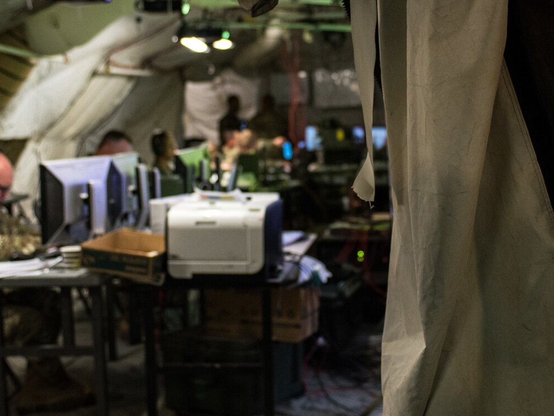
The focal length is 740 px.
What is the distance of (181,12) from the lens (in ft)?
23.9

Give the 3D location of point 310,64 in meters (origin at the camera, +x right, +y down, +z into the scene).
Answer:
(0.60, -2.60, 13.30)

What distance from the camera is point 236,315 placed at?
438 centimetres

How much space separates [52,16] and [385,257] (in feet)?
14.7

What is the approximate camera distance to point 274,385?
4368mm

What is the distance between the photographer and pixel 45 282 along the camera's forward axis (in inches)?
157

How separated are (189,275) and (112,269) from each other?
1.36ft

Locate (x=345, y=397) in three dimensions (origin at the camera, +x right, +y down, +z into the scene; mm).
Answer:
(429, 1173, 4730)

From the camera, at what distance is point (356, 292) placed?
18.9 ft

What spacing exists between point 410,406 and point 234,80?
40.4 feet

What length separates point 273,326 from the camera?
4327 mm

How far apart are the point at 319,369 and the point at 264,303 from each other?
148 centimetres

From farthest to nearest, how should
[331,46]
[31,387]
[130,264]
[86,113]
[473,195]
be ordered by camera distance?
1. [331,46]
2. [86,113]
3. [31,387]
4. [130,264]
5. [473,195]

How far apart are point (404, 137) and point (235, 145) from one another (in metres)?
7.97

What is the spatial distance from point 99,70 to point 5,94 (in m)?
2.15

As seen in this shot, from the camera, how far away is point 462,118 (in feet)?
4.91

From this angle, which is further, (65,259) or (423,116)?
(65,259)

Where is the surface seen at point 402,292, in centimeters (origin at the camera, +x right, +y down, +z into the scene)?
(28, 19, 169)

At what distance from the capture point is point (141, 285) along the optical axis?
4.04m

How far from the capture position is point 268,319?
3973 millimetres

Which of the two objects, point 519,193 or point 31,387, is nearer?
point 519,193

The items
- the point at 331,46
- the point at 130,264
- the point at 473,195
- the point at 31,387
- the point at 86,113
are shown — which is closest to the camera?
the point at 473,195

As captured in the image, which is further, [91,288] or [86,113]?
[86,113]
